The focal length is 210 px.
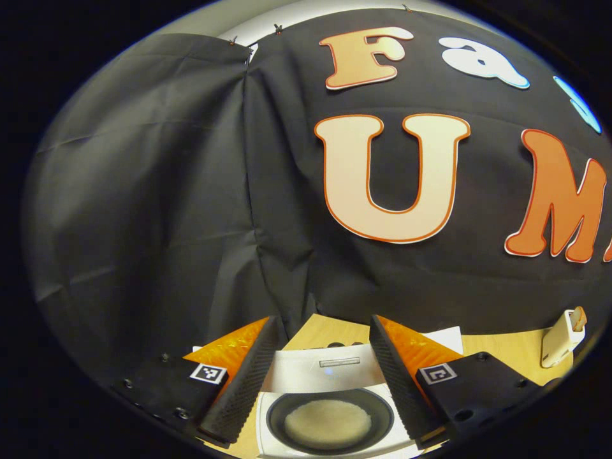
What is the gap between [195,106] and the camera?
470 millimetres

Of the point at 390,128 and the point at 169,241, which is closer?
the point at 390,128

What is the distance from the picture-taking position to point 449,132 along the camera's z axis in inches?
11.11

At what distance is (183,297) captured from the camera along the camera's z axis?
1.644 feet

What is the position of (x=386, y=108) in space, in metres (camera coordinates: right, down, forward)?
(0.169, -0.306, 0.352)

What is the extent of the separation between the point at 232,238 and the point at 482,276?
0.70m

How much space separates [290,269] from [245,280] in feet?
0.52

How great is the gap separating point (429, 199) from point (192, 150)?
63.6 centimetres

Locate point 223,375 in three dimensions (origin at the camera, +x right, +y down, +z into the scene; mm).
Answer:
(-39, 73, 63)

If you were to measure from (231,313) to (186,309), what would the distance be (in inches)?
6.14

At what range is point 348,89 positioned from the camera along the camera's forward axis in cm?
39.1

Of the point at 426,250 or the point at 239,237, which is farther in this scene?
the point at 239,237

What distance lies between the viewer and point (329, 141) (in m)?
0.45

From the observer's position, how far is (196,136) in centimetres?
49.9

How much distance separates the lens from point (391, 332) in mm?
113

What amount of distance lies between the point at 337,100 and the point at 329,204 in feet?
1.03

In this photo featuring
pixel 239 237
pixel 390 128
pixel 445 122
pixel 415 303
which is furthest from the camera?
pixel 239 237

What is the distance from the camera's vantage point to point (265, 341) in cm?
11.4

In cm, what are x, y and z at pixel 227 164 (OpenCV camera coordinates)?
(-25.6, -23.7, 59.9)

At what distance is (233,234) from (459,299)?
0.68m

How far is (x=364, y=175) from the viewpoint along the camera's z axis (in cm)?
42.6

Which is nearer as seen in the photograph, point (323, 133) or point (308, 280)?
point (323, 133)

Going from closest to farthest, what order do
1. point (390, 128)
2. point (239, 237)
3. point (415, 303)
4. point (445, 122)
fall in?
point (445, 122) → point (390, 128) → point (415, 303) → point (239, 237)
